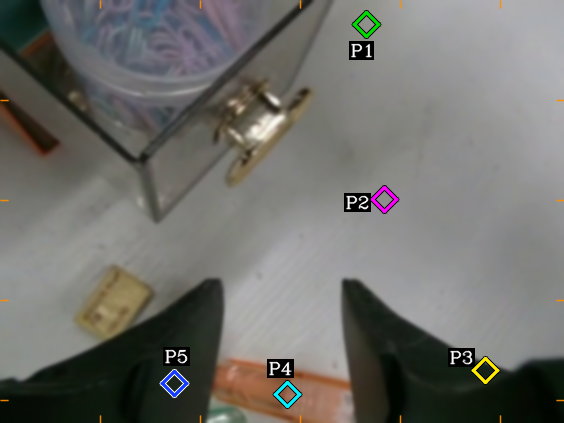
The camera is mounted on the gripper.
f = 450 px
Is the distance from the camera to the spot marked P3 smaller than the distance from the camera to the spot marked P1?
yes
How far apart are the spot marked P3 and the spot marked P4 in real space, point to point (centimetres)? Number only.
16.4
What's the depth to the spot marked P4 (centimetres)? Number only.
21.7
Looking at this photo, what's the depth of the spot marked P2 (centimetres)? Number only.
26.8
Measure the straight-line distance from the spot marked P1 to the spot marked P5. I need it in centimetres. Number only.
27.0
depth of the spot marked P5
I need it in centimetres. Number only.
9.4
